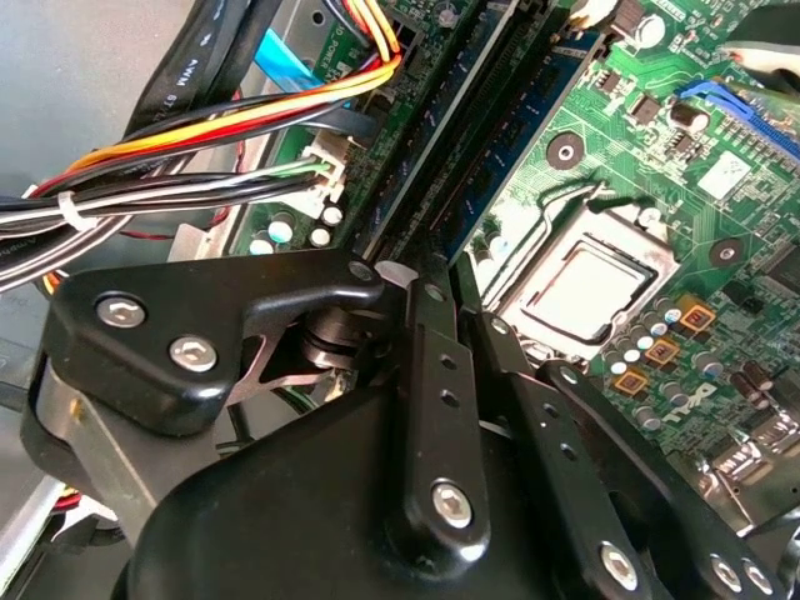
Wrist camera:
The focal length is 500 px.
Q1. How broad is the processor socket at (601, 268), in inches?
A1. 2.1

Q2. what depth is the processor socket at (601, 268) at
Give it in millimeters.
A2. 174

